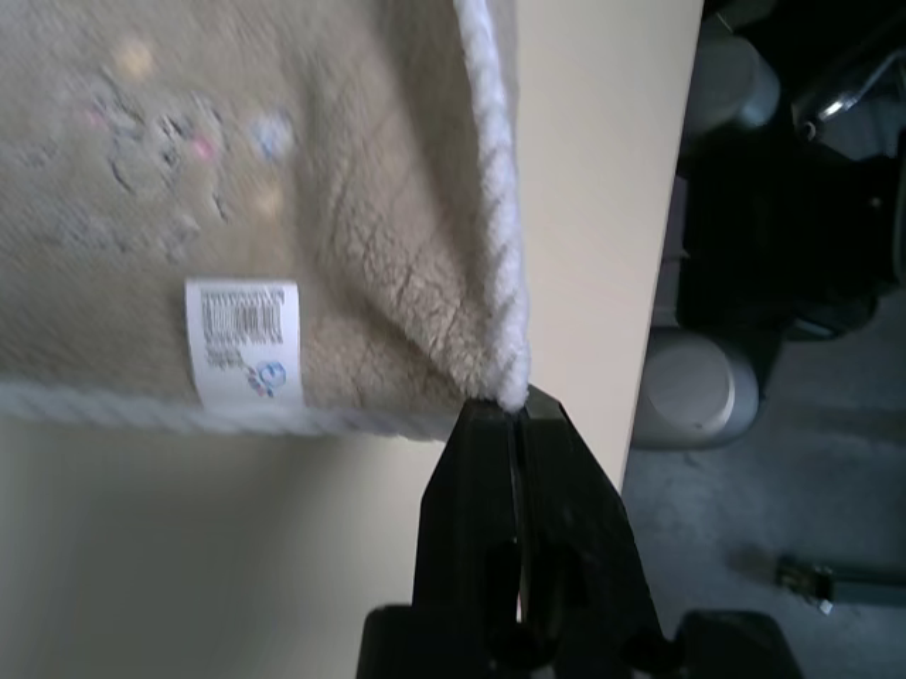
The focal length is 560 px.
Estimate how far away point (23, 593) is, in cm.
13.7
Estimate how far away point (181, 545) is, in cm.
15.3
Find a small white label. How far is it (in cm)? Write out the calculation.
Pixel: (244, 345)
Edge pixels: (241, 281), (247, 404)
Span in the image = √((247 − 241)² + (404 − 281)²) = 123 px
True span ≈ 3.5 cm
Depth = focal length × true span ÷ span in the image = 560 × 3.5 ÷ 123 = 15.9 cm
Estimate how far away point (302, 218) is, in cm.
16.5
